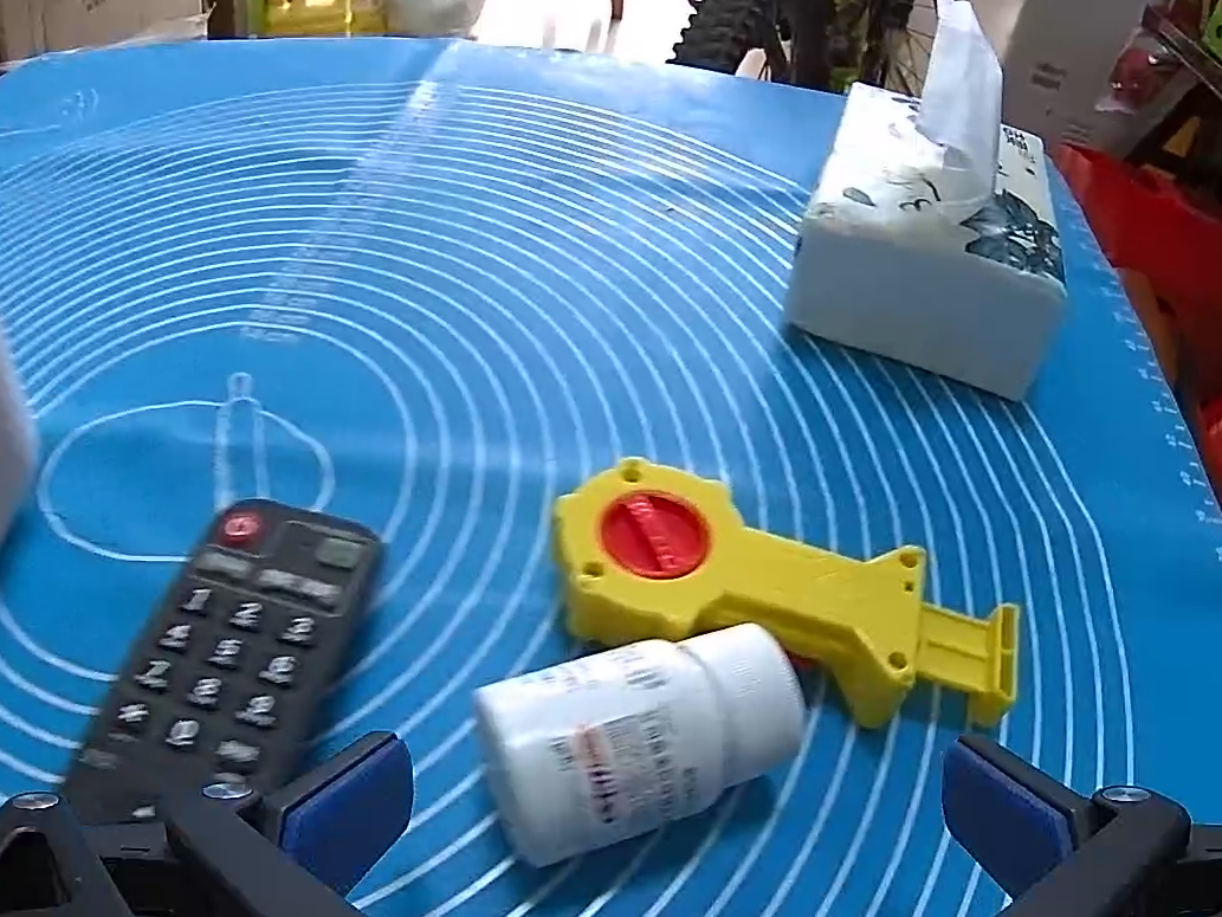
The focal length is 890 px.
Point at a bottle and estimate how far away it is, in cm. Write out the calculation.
Pixel: (637, 747)
Endpoints: (615, 648), (673, 822)
Apparent size = sqrt((673 - 615)^2 + (822 - 648)^2) = 183 px
Actual size: about 3.5 cm
Distance = focal length * actual size / apparent size = 890 * 3.5 / 183 = 17.0 cm
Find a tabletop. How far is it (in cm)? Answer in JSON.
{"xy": [457, 279], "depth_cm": 29.1}
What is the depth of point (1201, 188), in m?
0.947
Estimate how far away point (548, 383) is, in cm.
26.5
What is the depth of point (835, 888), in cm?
18.0
